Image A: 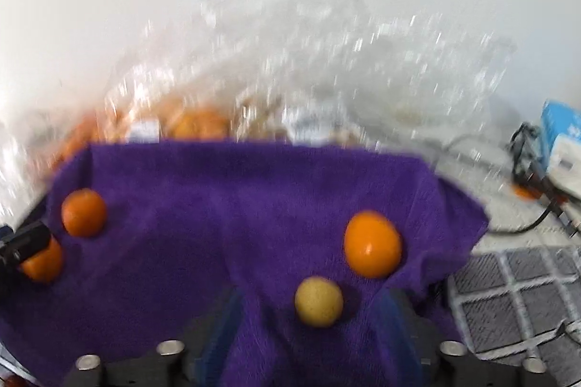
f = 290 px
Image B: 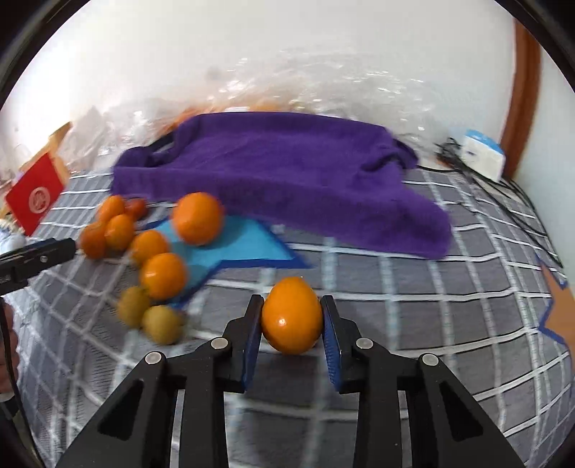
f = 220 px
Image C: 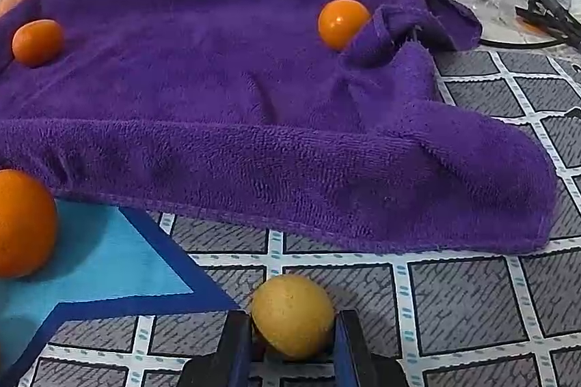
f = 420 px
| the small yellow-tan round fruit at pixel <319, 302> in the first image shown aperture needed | 2.5 cm |
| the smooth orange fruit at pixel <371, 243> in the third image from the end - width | 3.3 cm |
